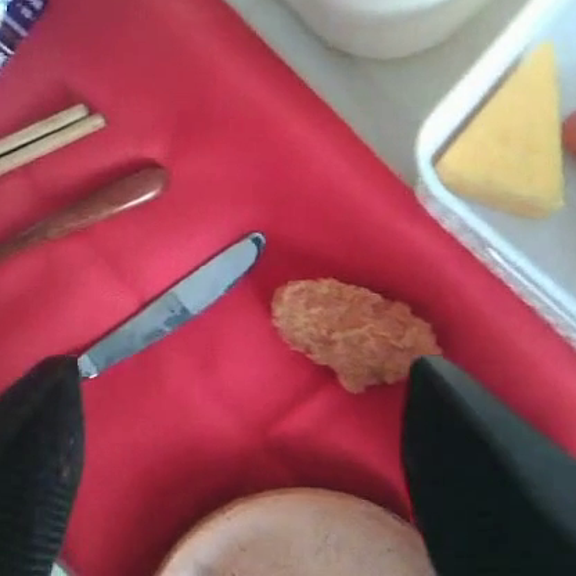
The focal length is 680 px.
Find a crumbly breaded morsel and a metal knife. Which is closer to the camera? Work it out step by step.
Crumbly breaded morsel: at (356, 333), depth ≈ 27.7 cm
Metal knife: at (195, 292), depth ≈ 31.1 cm
Comparison: 27.7 < 31.1
Closer: crumbly breaded morsel
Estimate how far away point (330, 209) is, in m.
0.306
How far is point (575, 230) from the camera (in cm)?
29.8
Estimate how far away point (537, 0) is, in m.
0.230
